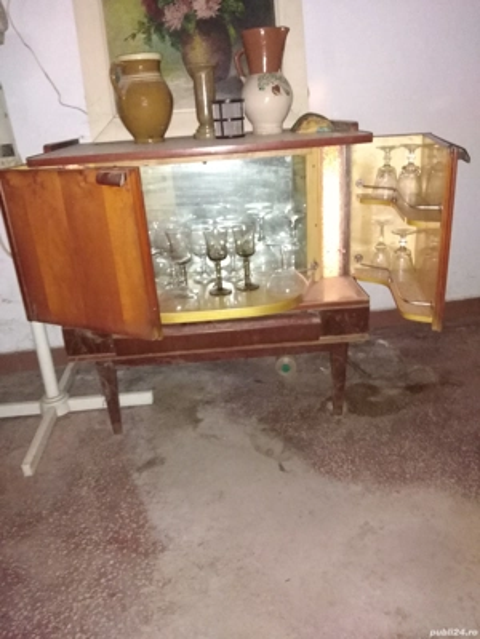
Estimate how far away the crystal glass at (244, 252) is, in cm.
133.3
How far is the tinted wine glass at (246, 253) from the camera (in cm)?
133.3
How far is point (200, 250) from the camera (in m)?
1.373
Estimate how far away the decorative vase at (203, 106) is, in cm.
140.3
